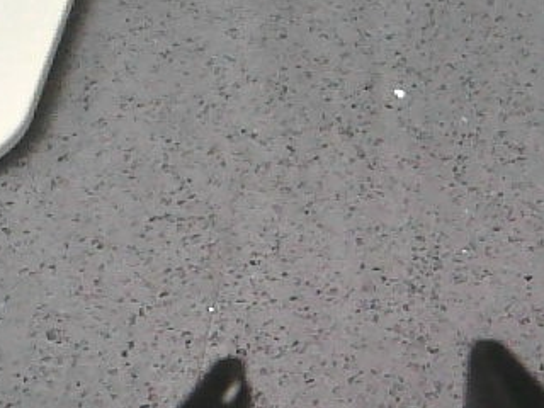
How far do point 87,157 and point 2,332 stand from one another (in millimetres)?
81

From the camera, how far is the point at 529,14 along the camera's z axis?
398mm

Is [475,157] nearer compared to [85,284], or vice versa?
[85,284]

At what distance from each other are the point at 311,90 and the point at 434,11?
0.08m

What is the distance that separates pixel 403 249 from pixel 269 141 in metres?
0.08

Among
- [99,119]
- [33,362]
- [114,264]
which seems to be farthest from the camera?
[99,119]

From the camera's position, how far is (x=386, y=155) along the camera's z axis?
0.35 metres

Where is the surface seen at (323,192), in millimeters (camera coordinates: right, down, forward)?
(21, -5, 346)

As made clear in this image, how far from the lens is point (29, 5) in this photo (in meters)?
0.41

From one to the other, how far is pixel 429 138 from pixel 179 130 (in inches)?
4.28

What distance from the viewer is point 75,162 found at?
0.36 metres

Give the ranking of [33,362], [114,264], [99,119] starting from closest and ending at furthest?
[33,362] → [114,264] → [99,119]

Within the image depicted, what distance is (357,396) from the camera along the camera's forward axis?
0.30 meters

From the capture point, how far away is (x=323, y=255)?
1.084 feet

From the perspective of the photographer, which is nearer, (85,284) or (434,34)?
(85,284)

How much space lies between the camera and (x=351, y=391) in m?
0.30

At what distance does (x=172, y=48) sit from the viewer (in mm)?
394

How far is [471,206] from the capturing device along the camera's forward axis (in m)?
0.34

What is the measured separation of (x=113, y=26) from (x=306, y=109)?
105 mm

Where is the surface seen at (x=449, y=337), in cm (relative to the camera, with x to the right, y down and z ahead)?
(6.6, 5.0, 30.9)

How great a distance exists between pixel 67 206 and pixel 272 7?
0.14m

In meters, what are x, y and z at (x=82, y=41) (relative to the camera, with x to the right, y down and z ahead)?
(-0.087, -0.076, 0.399)

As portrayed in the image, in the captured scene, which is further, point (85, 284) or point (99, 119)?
point (99, 119)
